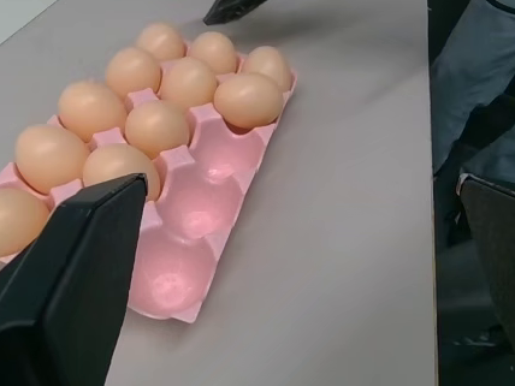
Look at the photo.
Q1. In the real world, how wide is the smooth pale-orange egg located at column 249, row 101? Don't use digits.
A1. Five centimetres.

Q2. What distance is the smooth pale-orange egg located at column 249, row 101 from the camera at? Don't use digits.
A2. Thirty-one centimetres.

